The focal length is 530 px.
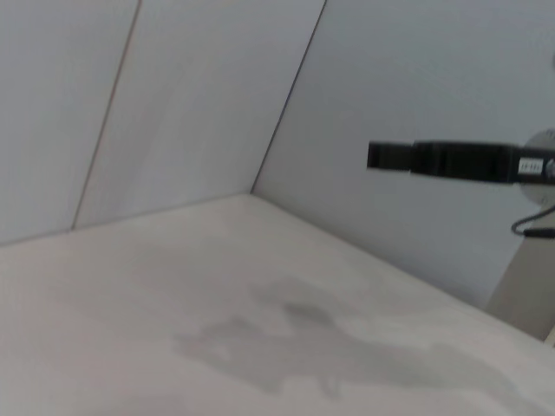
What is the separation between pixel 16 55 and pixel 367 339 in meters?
0.389

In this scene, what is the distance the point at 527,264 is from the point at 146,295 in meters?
1.474

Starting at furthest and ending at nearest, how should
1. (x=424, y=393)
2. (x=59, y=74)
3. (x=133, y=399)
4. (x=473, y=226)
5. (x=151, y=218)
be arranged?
(x=473, y=226) → (x=151, y=218) → (x=424, y=393) → (x=59, y=74) → (x=133, y=399)

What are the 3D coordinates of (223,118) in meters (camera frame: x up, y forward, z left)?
(0.112, 0.642, 0.059)

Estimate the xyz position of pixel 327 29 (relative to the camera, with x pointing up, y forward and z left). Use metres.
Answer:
(0.257, 0.756, -0.079)

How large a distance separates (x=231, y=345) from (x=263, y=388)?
1.90 inches

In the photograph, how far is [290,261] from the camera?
2.065 ft

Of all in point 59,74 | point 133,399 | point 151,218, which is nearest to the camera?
point 133,399

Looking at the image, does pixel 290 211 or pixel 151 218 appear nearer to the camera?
pixel 151 218

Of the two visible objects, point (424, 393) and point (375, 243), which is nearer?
point (424, 393)

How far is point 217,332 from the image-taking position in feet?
1.419

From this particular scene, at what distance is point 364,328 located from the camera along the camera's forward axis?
1.780 ft

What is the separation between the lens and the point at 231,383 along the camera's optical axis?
1.252 ft

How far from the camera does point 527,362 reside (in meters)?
0.620

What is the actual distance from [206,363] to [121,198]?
0.218m

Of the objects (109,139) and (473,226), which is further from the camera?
(473,226)

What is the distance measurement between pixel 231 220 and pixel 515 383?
1.214 ft

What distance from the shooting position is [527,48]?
68.1 centimetres

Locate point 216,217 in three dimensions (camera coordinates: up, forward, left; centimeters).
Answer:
(-1.0, 66.7, 7.0)

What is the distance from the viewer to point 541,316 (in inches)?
63.77

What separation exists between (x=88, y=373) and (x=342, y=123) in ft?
1.748

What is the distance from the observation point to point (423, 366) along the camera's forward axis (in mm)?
515

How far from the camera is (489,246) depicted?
0.723 meters
